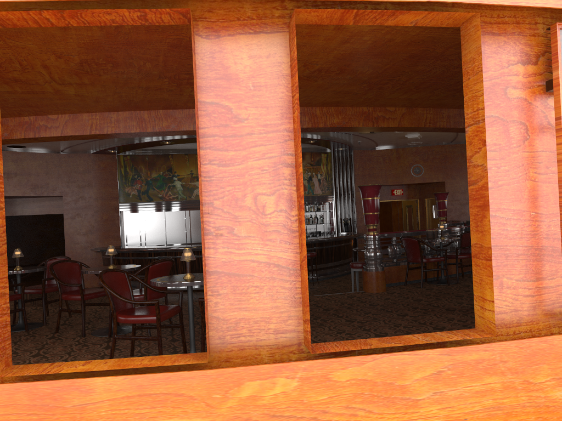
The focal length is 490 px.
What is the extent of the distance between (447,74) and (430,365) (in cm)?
258

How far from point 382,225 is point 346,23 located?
16.9 meters

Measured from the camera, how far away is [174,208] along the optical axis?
1371 centimetres

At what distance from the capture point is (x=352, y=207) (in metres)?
14.8

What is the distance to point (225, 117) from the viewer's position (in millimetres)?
2143

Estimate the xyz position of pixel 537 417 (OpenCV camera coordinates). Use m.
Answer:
(1.12, 0.88, 2.13)

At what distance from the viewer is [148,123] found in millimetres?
4538

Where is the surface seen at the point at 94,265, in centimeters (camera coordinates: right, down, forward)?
(-494, 128, 1289)

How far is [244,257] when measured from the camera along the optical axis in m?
2.15

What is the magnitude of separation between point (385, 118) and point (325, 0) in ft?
9.26

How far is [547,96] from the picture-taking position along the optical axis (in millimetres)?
2415

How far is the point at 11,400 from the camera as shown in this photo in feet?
6.09

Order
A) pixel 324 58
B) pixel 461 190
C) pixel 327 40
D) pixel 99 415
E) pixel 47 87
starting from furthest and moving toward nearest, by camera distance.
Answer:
pixel 461 190 > pixel 47 87 > pixel 324 58 > pixel 327 40 > pixel 99 415

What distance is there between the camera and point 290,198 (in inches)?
85.6

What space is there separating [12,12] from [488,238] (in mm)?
2205

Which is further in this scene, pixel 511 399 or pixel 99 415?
pixel 511 399

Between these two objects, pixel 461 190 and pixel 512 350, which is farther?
pixel 461 190

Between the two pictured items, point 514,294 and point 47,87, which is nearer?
point 514,294

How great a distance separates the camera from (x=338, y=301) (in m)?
6.68

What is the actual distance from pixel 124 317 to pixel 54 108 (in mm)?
1950

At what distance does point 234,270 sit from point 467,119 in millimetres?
1300

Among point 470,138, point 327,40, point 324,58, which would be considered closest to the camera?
point 470,138

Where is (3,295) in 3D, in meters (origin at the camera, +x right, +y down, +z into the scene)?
(-1.15, 0.32, 2.02)
